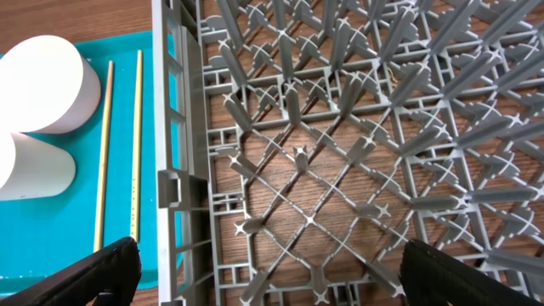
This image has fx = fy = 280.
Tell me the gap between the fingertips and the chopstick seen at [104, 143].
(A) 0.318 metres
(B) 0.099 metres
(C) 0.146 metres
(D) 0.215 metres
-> (A)
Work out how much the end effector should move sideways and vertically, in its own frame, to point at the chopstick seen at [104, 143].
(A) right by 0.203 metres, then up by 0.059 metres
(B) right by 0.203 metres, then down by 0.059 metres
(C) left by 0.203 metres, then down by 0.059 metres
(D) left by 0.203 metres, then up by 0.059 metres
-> (C)
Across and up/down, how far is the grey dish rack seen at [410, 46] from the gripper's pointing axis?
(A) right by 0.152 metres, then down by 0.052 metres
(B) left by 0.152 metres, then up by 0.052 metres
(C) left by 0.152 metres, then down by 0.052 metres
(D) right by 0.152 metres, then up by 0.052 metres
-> (D)
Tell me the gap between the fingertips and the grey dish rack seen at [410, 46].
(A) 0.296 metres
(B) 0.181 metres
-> (A)
